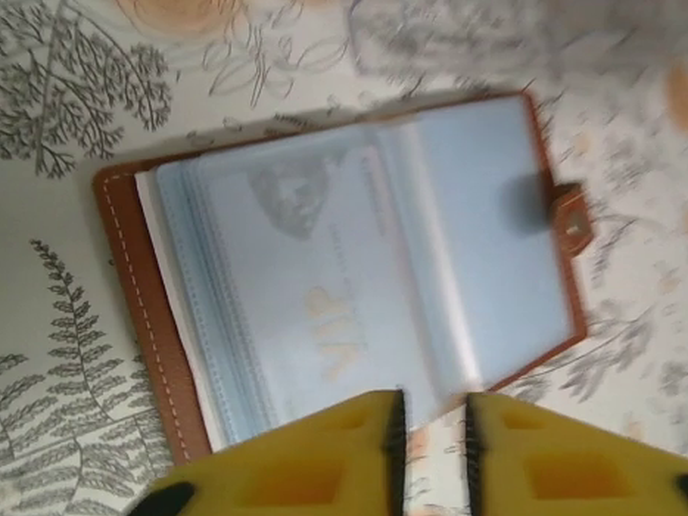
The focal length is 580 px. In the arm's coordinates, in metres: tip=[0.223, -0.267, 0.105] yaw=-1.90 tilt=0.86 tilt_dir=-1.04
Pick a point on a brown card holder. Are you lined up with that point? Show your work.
Brown card holder: at (114, 183)
Spot straight below the gripper: (264, 373)
Offset right in the image ≈ -0.039 m
Offset up in the image ≈ 0.049 m
Image right, in the arm's axes = (cos(yaw), sin(yaw)) = (cos(-1.90), sin(-1.90)) = (-0.323, -0.946)
Image up, in the arm's axes = (-sin(yaw), cos(yaw)) = (0.946, -0.323)
Move = offset right * image right + offset up * image up = -0.039 * (-0.323, -0.946) + 0.049 * (0.946, -0.323) = (0.059, 0.021) m
New position = tip + move = (0.223, -0.267) + (0.059, 0.021) = (0.282, -0.246) m
Distance to move = sqrt(0.059^2 + 0.021^2) = 0.063 m
Lined up (within 0.02 m)? 0.063 >= 0.02, so no
